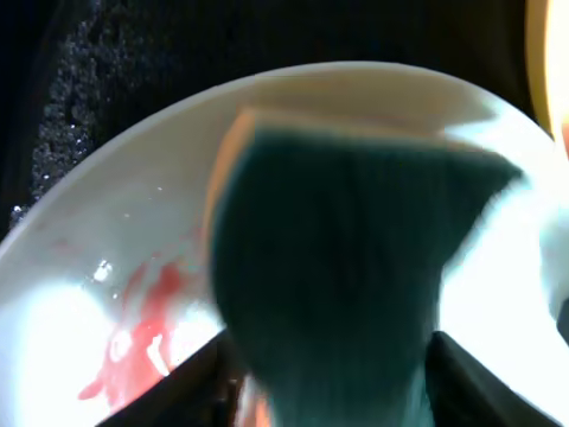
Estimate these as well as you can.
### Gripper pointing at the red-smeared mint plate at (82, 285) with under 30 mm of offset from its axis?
no

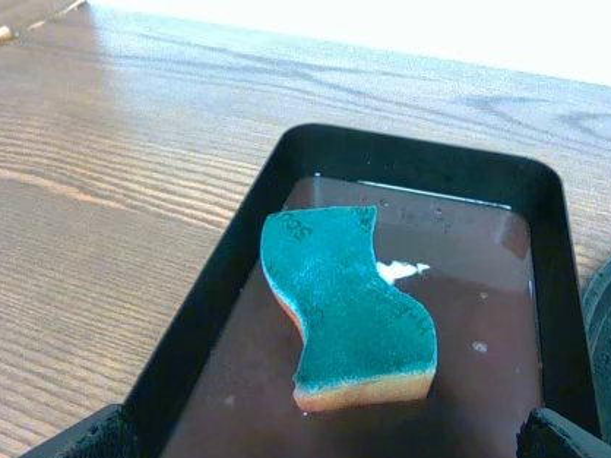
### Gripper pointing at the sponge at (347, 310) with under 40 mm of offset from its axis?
no

